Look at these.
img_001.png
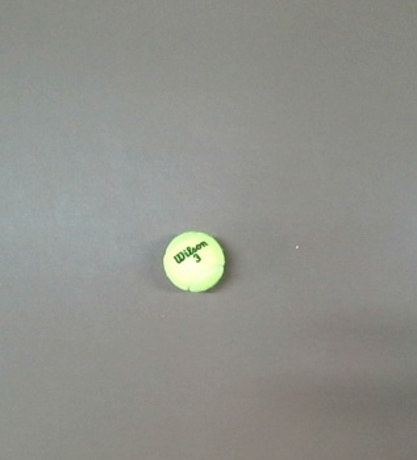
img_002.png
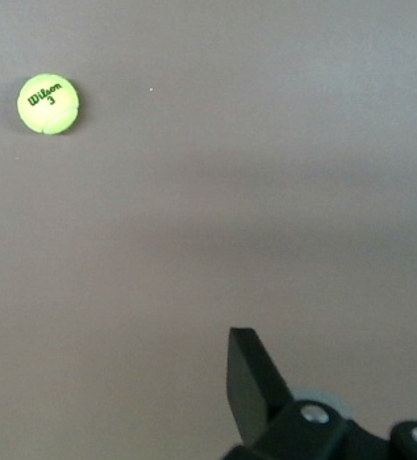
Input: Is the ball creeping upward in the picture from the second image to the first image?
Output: no
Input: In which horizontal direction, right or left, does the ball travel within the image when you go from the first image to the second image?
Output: left
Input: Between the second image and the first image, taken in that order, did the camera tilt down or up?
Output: up
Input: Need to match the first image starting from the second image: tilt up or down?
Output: up
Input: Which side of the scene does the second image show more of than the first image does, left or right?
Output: right
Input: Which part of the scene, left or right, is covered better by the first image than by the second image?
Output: left
